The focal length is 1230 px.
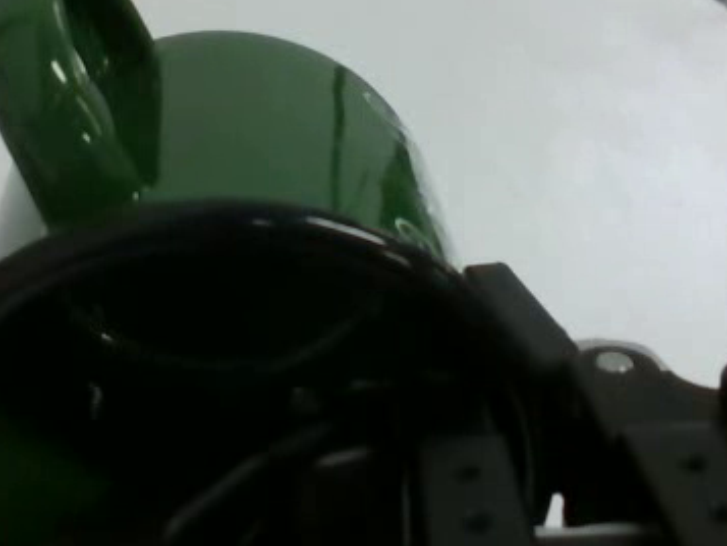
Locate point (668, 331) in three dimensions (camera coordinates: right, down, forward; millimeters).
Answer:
(109, 20, 457)

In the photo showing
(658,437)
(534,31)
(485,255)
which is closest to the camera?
(658,437)

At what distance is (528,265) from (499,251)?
0.011 meters

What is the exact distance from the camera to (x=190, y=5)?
1.633ft

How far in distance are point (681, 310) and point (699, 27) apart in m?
0.194

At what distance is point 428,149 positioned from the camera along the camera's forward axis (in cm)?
48.3

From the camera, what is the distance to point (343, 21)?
521 millimetres

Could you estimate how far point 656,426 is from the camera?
5.17 inches

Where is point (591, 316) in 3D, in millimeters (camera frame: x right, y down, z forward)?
(81, 15, 449)

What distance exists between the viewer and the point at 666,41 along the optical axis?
0.585 m

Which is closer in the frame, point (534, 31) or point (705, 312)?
point (705, 312)

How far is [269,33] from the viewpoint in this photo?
50.1 centimetres

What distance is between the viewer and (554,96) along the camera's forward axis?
531 millimetres

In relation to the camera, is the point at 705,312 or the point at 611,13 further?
the point at 611,13

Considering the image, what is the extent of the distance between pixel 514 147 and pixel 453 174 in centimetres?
3.6

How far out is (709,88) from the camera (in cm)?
56.9

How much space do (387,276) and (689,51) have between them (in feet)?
1.547

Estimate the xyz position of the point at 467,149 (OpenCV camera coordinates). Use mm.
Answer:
(41, -49, 490)

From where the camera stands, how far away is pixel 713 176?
527 millimetres

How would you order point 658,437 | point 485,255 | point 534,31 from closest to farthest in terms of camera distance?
point 658,437
point 485,255
point 534,31

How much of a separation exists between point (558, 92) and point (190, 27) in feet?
0.530

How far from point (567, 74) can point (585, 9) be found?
2.17 inches
